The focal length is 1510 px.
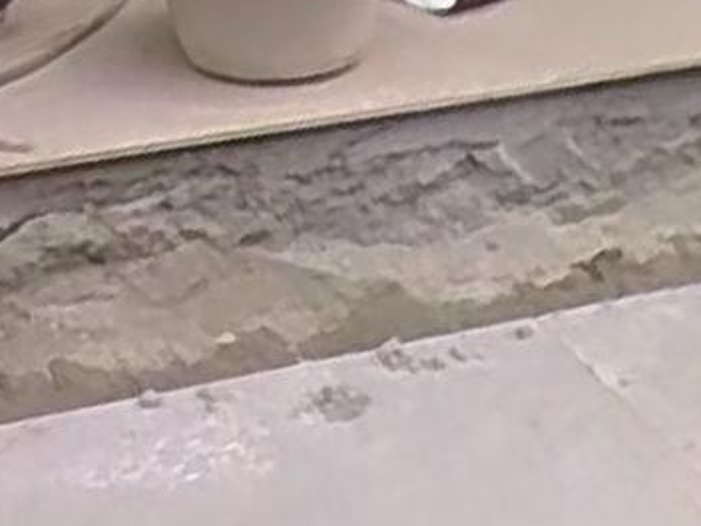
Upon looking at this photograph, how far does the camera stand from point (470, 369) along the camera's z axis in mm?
1072

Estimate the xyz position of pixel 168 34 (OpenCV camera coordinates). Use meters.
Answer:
(-0.166, -0.208, 1.375)

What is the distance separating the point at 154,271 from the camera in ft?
3.94

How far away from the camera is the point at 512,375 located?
41.77 inches

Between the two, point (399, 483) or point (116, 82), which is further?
point (116, 82)

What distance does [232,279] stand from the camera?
1213mm

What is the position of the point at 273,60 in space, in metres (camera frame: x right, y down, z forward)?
(-0.067, -0.175, 1.311)

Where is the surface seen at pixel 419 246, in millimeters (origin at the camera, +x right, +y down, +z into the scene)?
(59, -14, 1307)

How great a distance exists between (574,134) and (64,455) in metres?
0.59

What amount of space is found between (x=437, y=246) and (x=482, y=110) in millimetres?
122

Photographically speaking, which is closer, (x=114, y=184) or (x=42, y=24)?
(x=114, y=184)

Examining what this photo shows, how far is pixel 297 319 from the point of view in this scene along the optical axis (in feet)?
3.97

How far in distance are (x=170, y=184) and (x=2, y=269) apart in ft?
0.48

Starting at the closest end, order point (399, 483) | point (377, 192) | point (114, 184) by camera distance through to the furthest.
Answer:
point (399, 483)
point (114, 184)
point (377, 192)

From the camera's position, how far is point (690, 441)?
3.279 feet

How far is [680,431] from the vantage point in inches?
39.74

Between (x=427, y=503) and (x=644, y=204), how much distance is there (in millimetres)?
544

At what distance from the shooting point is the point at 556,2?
149.7 cm

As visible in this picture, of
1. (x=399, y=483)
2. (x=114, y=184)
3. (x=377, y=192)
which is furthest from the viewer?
(x=377, y=192)

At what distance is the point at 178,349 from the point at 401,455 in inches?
9.87

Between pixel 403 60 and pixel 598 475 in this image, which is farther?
pixel 403 60

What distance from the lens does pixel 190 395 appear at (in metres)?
1.01

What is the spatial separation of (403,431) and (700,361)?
229 millimetres
